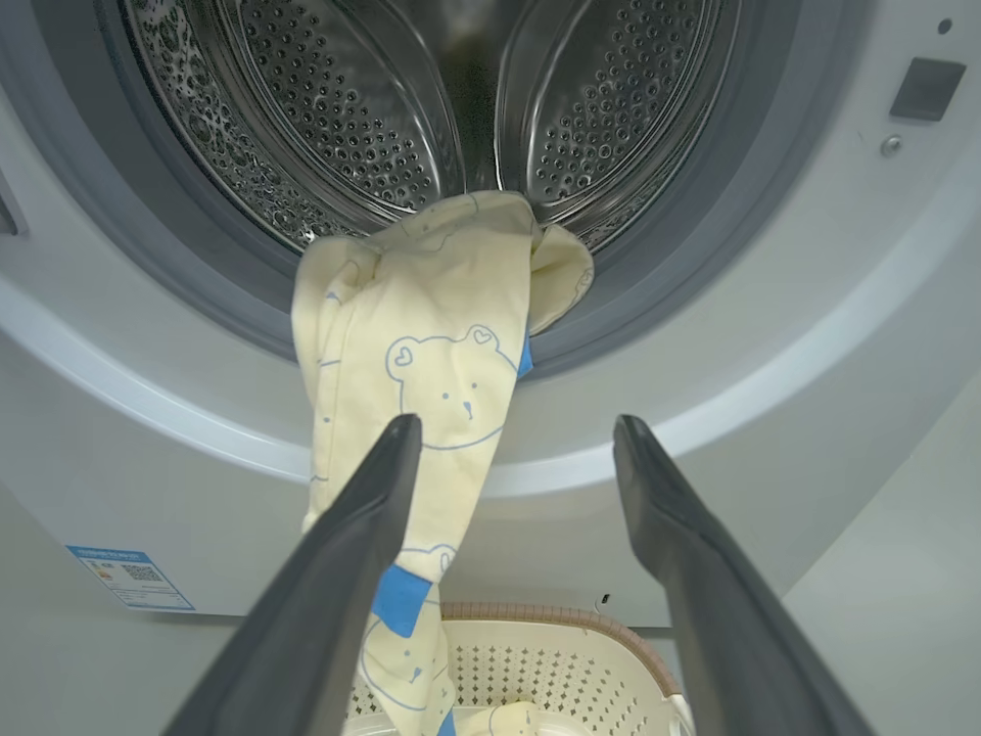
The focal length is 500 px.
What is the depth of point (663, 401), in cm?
28.7
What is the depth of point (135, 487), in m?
0.305
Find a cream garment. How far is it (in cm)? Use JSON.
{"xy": [420, 305], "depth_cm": 26.2}
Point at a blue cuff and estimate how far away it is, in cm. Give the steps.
Position in the image: (402, 589)
Edge pixels: (387, 627), (409, 573)
Span in the image = √((409 − 387)² + (627 − 573)²) = 58 px
Actual span ≈ 2.8 cm
Distance from the camera = focal length × actual span / span in the image = 500 × 2.8 / 58 = 24.1 cm
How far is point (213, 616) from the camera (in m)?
0.454
